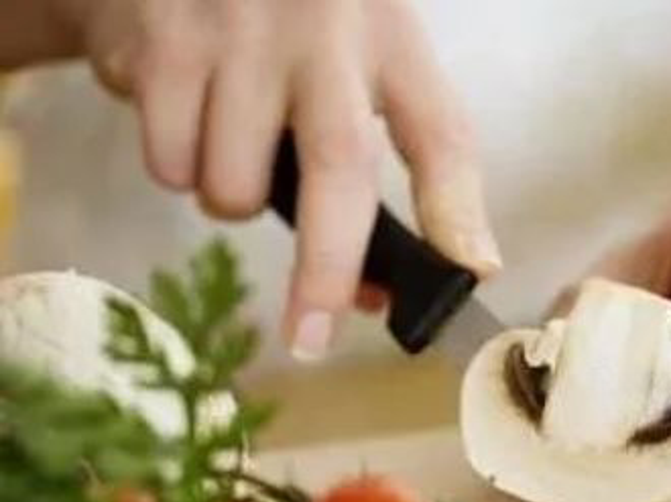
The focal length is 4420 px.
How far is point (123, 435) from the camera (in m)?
0.975
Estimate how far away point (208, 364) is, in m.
1.015
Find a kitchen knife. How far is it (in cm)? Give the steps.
Position in the image: (405, 277)
Opposite edges: (275, 159), (480, 344)
Span in pixels = √((480 − 275)² + (344 − 159)²) = 276 px
Physical span ≈ 7.5 cm
Depth = focal length × physical span / span in pixels = 4420 × 7.5 / 276 = 120.1 cm
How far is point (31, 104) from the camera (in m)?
1.473
